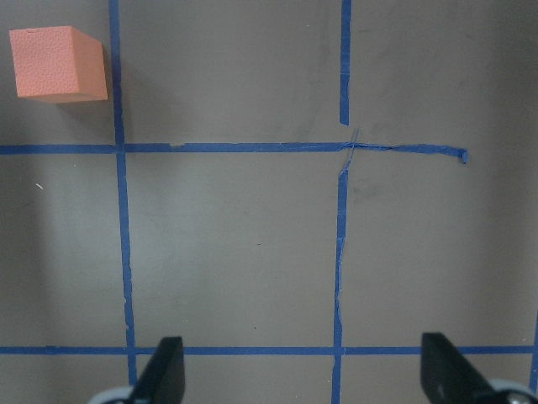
I need to move sideways to line up with the orange block, and the move is 20.5 cm to the left.
Pointing the TCP at the orange block means moving it in the image up.
The along-axis distance from the fingertips to the orange block works out to 21.3 cm.
